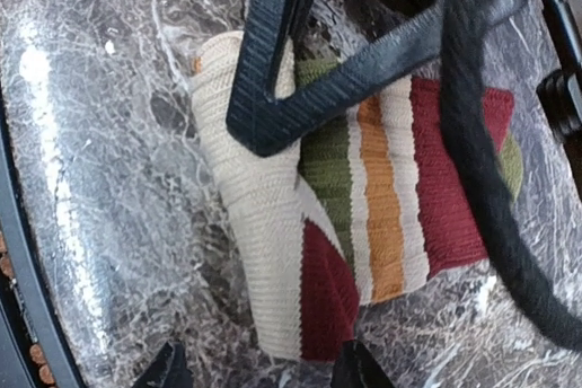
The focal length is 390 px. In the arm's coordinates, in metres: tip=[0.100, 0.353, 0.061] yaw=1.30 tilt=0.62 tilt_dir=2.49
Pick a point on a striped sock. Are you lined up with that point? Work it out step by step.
Striped sock: pixel (359, 235)
Going straight down, the gripper lands at: (224, 307)
Gap right in the image ≈ 0.042 m
Gap up in the image ≈ 0.024 m
Image right, in the arm's axes = (cos(yaw), sin(yaw)) = (cos(1.30), sin(1.30)) = (0.267, 0.964)
Image up, in the arm's axes = (-sin(yaw), cos(yaw)) = (-0.964, 0.267)
Move = gap right × image right + gap up × image up = 0.042 × (0.267, 0.964) + 0.024 × (-0.964, 0.267) = (-0.012, 0.047) m
Target = tip + move = (0.100, 0.353) + (-0.012, 0.047) = (0.088, 0.400) m
Distance to move = √((-0.012)² + 0.047²) = 0.049 m
Lined up (within 0.02 m)? 0.049 ≥ 0.02, so no
